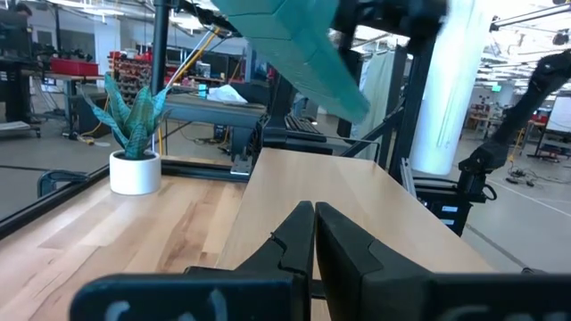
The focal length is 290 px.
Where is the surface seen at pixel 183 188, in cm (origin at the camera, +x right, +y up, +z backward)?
(-18.8, -4.5, -51.8)

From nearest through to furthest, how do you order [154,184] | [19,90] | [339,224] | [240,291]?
1. [240,291]
2. [339,224]
3. [154,184]
4. [19,90]

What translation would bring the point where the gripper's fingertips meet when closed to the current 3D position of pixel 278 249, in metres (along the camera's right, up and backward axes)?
(-0.012, -0.001, 0.042)

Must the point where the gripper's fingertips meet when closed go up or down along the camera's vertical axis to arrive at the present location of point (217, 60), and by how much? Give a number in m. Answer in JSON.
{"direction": "up", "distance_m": 1.117}

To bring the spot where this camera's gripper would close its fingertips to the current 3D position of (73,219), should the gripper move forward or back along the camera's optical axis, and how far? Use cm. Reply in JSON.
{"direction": "forward", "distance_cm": 28.0}

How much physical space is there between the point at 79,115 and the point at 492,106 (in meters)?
4.757

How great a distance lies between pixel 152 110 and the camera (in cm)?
54.9

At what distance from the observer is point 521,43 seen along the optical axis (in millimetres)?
3462

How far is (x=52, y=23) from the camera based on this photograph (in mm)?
3307

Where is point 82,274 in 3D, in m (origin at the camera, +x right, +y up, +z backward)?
(-0.219, -0.118, -0.304)

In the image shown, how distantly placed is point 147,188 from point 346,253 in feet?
1.666

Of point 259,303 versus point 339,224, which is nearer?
point 259,303

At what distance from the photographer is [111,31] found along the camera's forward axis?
11.195 ft

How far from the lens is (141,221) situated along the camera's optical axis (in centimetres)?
40.6

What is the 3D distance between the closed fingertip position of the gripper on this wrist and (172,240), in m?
0.322

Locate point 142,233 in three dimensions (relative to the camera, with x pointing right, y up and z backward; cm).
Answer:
(-19.4, -9.3, -38.2)

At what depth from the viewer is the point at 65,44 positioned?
336.6 centimetres

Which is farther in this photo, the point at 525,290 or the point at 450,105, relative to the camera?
the point at 450,105

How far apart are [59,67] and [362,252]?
166.13 inches

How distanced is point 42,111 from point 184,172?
380.4cm

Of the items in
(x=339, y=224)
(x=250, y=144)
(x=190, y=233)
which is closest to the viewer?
(x=339, y=224)

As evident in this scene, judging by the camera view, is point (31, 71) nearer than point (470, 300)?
No

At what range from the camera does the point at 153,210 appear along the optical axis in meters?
0.435

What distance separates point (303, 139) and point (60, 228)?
1.867 feet

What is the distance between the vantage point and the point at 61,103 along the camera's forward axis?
3345 millimetres

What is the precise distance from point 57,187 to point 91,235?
0.207m

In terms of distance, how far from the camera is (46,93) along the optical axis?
328.4 centimetres
